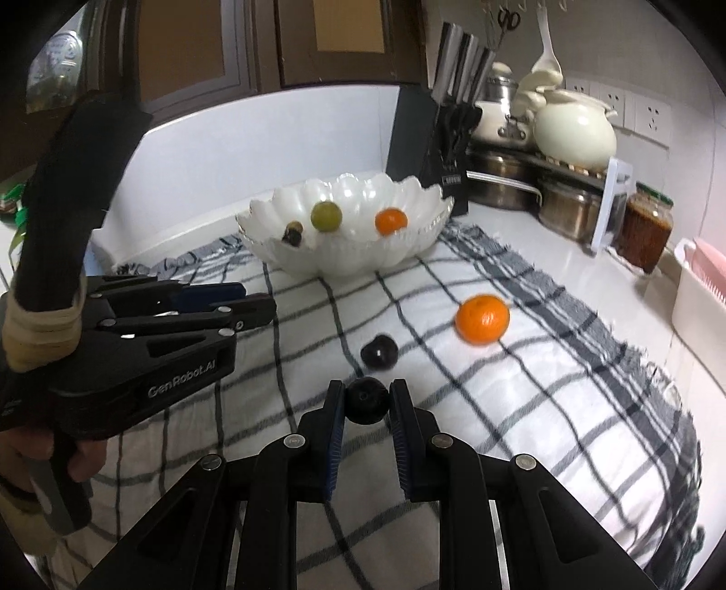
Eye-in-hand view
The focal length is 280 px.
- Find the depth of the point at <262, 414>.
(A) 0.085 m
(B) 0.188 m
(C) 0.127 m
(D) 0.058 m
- (B) 0.188 m
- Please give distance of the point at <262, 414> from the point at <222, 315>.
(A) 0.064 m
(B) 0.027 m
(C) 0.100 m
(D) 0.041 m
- (C) 0.100 m
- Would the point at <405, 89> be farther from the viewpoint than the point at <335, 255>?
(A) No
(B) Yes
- (B) Yes
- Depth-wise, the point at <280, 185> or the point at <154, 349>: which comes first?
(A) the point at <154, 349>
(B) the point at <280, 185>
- (A) the point at <154, 349>
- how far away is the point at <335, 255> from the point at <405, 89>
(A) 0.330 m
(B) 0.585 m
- (A) 0.330 m
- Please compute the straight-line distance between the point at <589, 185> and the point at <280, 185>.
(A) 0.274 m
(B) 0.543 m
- (B) 0.543 m
